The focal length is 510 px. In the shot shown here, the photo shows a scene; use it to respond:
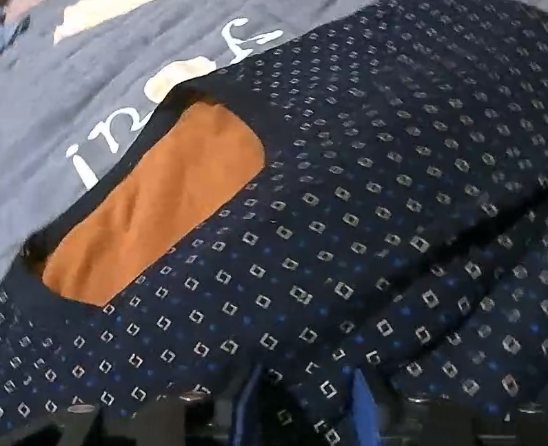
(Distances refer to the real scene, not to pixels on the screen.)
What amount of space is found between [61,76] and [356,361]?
19.06 inches

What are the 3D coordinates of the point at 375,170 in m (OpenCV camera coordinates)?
(0.042, -0.022, 0.211)

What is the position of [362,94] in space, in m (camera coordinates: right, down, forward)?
(0.047, -0.069, 0.268)

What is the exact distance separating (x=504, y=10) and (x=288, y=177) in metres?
0.174

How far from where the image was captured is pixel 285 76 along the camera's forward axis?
32.4cm

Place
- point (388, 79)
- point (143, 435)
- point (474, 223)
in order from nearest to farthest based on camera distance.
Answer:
point (143, 435) < point (474, 223) < point (388, 79)

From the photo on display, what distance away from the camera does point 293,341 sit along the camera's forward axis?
17.2 centimetres

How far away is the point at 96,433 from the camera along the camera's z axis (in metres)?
0.091

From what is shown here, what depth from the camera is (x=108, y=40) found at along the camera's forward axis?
54.5 cm

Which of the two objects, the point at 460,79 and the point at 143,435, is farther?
the point at 460,79

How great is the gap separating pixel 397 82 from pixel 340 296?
0.440 ft

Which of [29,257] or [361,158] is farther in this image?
[29,257]

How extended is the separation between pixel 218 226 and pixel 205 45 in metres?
0.256

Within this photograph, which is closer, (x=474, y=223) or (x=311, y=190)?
(x=474, y=223)

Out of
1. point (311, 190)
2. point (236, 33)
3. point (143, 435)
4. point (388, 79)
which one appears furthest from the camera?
point (236, 33)

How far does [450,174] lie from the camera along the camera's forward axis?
0.198m

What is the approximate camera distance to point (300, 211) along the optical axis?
20.8cm

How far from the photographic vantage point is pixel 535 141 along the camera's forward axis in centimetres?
19.5

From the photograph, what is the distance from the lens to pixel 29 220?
12.99 inches

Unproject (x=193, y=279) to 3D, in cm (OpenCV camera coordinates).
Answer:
(-3.3, 2.2, 20.5)

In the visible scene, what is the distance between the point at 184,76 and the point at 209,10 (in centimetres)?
13.5

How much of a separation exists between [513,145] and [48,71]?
52.8cm

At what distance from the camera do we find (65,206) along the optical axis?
32.6 cm
